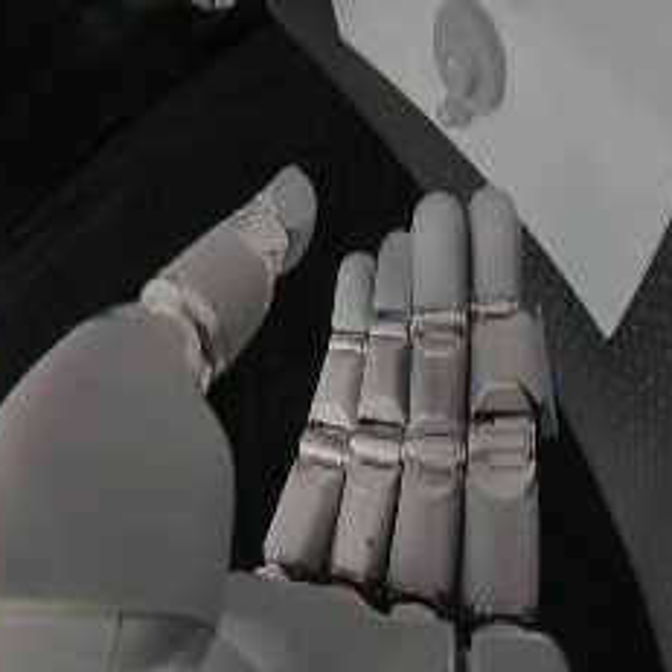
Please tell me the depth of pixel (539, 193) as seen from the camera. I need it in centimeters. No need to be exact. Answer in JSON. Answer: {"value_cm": 24}
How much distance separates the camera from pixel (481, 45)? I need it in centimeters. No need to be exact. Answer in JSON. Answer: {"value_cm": 21}
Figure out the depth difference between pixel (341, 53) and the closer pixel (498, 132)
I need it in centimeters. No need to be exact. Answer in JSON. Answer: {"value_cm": 22}
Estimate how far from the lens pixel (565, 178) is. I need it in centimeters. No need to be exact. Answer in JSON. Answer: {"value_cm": 21}
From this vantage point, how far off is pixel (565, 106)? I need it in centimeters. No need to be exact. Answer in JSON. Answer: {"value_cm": 18}
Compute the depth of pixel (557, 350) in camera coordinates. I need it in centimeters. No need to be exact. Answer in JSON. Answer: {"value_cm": 30}
